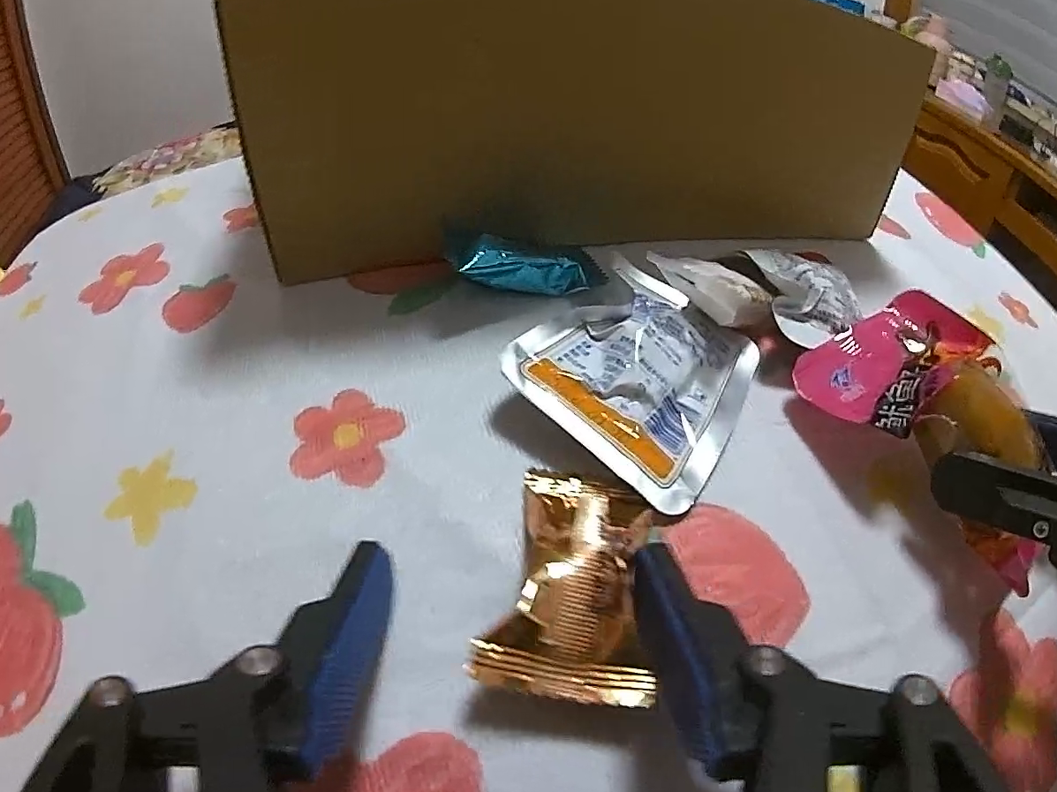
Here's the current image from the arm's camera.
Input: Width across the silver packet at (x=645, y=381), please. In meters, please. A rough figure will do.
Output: Approximately 0.06 m.
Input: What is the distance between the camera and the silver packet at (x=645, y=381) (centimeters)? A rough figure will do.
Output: The silver packet at (x=645, y=381) sits about 15 cm away.
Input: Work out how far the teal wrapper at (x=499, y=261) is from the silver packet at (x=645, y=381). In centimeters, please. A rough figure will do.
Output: Somewhere around 6 cm.
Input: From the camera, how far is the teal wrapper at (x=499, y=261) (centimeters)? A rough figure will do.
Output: Looks like 18 cm.
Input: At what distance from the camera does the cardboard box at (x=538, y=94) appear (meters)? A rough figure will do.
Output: The camera is 0.16 m from the cardboard box at (x=538, y=94).
